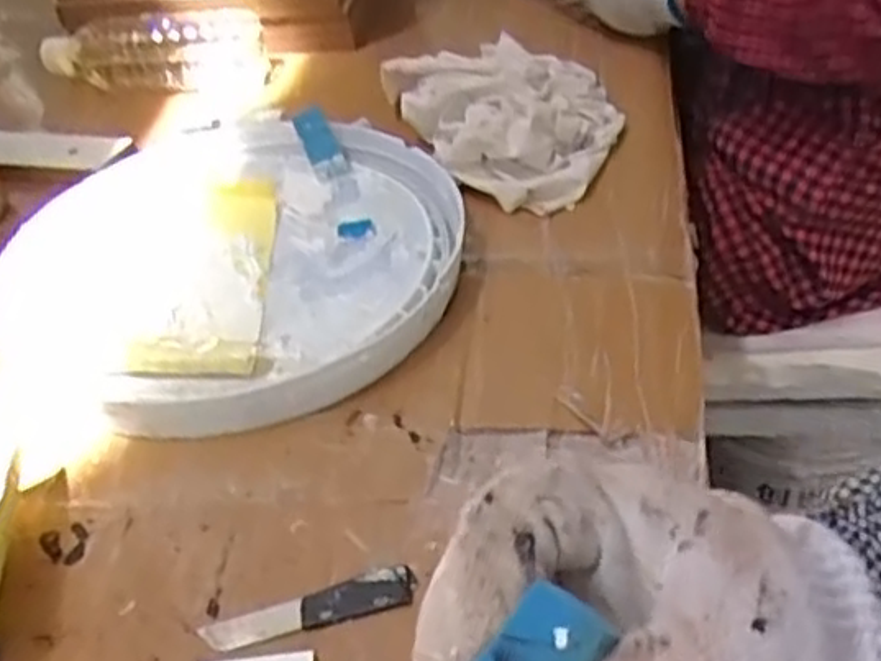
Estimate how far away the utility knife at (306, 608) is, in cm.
47.1
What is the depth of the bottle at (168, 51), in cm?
87.1
